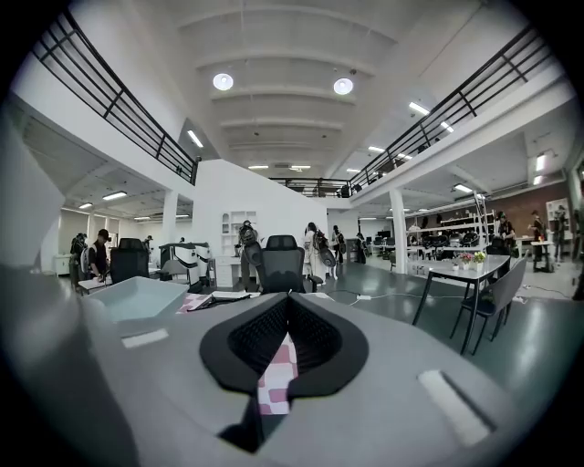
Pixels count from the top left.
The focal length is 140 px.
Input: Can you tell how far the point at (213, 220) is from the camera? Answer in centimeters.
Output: 373.2 centimeters.
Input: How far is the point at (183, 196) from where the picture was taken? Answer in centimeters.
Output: 338.1 centimeters.
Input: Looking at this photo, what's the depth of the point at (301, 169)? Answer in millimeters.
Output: 8522 millimeters.
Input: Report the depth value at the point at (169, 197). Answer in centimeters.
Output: 283.2 centimeters.
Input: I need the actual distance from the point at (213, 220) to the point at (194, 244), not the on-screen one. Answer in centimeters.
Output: 100.4 centimeters.
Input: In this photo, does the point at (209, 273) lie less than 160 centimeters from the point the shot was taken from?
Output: No.
